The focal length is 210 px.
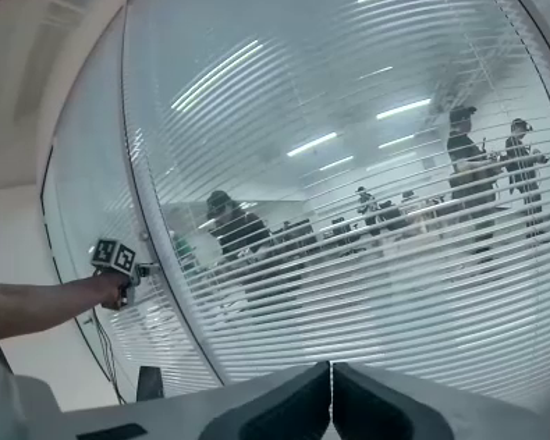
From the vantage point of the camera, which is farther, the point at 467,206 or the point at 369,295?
the point at 369,295

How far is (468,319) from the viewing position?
24.6 cm

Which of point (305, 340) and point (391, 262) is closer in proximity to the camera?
point (391, 262)

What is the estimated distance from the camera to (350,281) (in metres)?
0.358

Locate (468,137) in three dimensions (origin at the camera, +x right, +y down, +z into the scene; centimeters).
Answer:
(29.5, -15.0, 24.1)

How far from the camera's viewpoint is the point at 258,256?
1.486 ft

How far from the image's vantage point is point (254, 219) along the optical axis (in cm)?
45.0

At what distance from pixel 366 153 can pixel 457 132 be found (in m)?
0.156

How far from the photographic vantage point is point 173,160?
557 mm

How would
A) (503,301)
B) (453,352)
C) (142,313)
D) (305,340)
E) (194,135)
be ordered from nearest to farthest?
(503,301)
(453,352)
(305,340)
(194,135)
(142,313)

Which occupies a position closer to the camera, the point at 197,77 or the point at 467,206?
the point at 467,206

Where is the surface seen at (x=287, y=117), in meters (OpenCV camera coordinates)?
(0.018, -0.197, 0.396)

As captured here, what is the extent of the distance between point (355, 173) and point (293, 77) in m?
0.229

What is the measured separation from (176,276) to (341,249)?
1.590 ft

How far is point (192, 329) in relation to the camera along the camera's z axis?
1.946 feet

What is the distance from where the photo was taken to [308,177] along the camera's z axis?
0.385 meters

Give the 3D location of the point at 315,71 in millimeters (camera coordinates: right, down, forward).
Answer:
(61, -281, 361)

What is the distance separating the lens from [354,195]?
13.59 inches

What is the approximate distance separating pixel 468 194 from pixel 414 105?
0.174 metres

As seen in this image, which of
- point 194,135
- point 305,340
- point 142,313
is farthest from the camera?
point 142,313

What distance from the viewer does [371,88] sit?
12.40 inches

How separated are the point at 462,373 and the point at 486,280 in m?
0.219

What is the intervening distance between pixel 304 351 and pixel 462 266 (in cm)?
38.1
